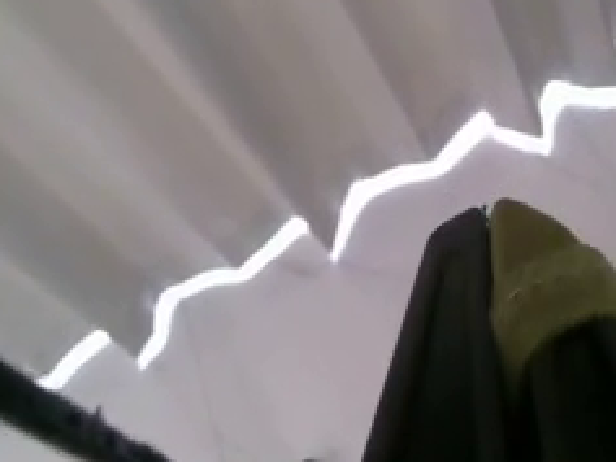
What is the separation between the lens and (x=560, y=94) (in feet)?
4.79

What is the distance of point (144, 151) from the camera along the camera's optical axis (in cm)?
135.2

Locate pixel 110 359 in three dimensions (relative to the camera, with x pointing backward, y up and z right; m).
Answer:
(-1.585, -0.235, -0.348)

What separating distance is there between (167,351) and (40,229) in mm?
318

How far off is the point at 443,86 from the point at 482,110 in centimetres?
9.7

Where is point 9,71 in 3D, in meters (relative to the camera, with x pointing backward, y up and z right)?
(-1.188, 0.211, -0.389)

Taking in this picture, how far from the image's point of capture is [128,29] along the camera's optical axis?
1193 millimetres

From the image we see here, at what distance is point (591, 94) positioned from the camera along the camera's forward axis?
1.45m

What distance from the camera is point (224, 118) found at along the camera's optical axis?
1321mm

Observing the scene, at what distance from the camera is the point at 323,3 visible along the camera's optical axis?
124.2cm

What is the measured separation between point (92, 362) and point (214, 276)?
274 millimetres

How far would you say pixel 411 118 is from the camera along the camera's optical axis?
1443mm

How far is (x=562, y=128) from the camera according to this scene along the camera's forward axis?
4.759 ft

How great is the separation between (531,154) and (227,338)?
62.2cm

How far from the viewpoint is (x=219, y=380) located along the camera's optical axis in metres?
1.47

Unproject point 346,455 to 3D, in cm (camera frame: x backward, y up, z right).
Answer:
(-129.4, -34.7, 6.5)
